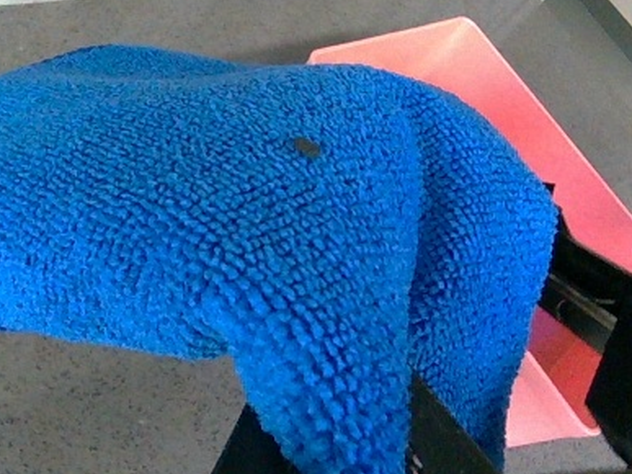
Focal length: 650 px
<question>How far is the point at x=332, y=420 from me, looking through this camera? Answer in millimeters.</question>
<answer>70 millimeters</answer>
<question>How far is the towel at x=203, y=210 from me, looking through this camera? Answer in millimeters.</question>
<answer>82 millimeters</answer>
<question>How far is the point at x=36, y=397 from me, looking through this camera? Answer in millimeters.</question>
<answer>360 millimeters</answer>
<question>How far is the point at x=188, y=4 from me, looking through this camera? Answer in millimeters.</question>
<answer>605 millimeters</answer>
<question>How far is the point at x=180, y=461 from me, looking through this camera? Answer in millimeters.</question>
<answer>387 millimeters</answer>
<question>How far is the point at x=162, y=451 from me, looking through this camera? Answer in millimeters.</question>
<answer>385 millimeters</answer>
